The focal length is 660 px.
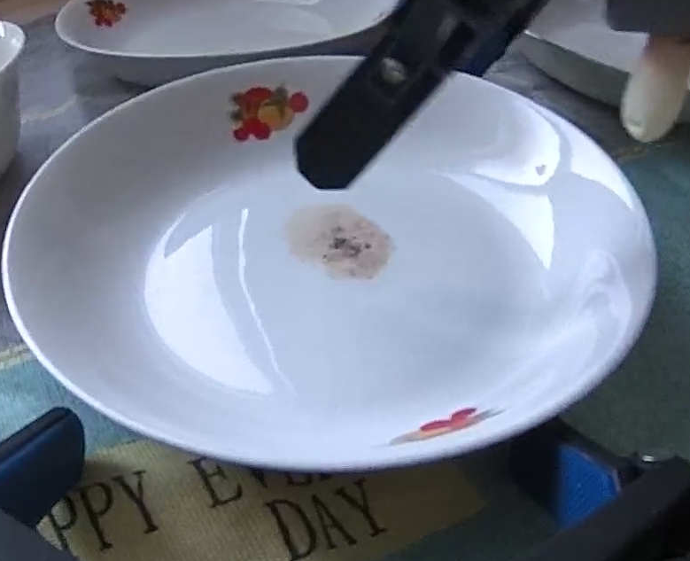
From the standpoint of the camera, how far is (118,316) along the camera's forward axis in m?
0.174

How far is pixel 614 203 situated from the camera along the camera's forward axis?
18.8 cm

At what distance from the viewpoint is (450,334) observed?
17.9 centimetres

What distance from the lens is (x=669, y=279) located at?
20.4 centimetres

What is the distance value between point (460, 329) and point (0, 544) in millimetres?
135

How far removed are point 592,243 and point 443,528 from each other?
0.096m

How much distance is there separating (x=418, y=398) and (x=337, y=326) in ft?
0.106

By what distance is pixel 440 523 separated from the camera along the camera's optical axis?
14.0cm

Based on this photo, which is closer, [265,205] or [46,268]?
[46,268]

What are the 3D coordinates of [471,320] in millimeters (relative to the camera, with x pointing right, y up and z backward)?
(36, -11, -183)

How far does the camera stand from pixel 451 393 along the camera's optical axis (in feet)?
0.532

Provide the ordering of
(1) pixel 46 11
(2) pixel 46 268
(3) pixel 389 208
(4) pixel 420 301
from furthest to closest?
(1) pixel 46 11 > (3) pixel 389 208 > (4) pixel 420 301 > (2) pixel 46 268

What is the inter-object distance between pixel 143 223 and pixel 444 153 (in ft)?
0.362

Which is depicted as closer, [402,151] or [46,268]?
[46,268]

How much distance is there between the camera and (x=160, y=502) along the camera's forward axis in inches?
5.63

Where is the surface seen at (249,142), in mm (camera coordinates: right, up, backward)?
(-36, 52, -245)

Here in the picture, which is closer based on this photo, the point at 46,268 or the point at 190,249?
the point at 46,268

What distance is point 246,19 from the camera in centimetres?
36.3

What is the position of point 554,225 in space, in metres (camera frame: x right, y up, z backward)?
(0.067, 0.017, -0.202)

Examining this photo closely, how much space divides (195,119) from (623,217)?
15.4 cm

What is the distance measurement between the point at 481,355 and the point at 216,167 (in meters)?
0.120

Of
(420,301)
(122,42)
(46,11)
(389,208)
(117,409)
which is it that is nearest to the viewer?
(117,409)

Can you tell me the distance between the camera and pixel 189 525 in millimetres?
139
